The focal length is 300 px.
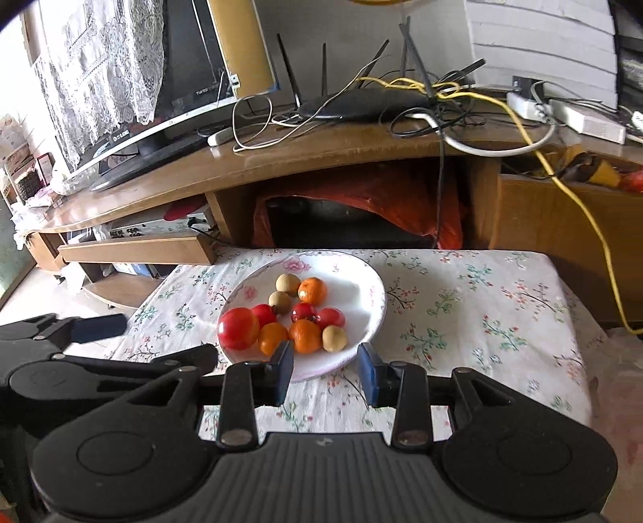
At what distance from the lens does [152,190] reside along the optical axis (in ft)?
1.44

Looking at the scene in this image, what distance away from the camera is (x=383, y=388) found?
0.312 feet

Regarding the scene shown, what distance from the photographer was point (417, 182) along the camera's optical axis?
481 mm

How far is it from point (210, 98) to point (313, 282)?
473mm

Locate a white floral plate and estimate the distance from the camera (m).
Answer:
[362, 282], 0.336 m

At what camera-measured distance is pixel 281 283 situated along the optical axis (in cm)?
35.2

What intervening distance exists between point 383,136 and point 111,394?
386mm

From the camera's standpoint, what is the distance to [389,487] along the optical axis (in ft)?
0.14

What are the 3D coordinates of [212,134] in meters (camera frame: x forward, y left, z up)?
(0.597, 0.257, 0.333)

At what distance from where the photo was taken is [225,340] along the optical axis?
0.28 m

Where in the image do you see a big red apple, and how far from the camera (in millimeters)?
(238, 328), 281 millimeters

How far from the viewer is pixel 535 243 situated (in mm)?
314

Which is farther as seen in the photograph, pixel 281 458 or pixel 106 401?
pixel 106 401

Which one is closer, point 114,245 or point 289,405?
point 289,405

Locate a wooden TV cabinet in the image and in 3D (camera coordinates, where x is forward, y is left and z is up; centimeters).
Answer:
[322, 161], at (35.2, 0.3, 14.6)

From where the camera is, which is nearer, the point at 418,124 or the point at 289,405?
the point at 289,405

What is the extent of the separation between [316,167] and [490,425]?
1.159 feet

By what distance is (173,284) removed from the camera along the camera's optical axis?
44.5 centimetres

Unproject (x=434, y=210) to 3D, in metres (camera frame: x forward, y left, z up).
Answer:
(0.468, -0.184, 0.115)

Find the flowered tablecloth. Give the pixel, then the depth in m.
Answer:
(482, 306), 0.289 m

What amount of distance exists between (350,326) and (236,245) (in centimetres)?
27.9
